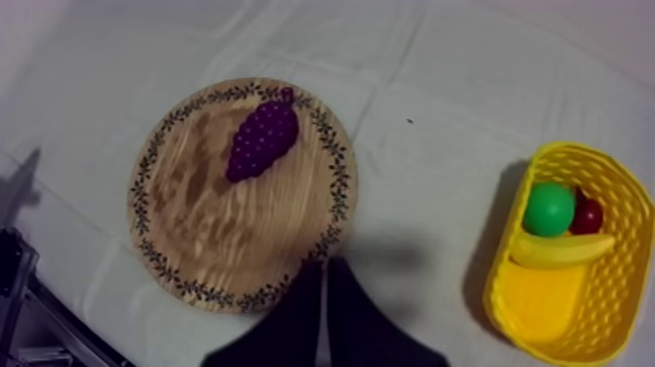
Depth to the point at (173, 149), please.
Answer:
48.3 centimeters.
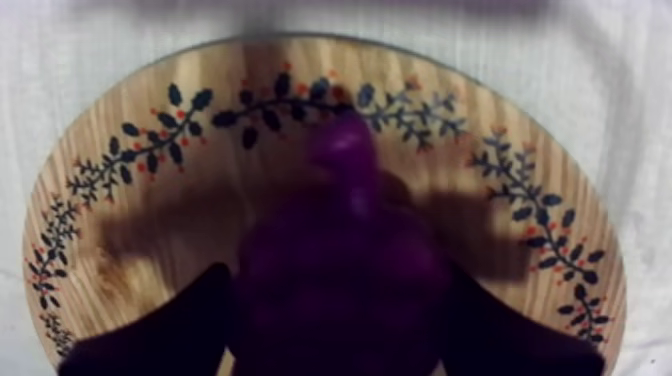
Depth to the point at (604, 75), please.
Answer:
11.5 centimeters.
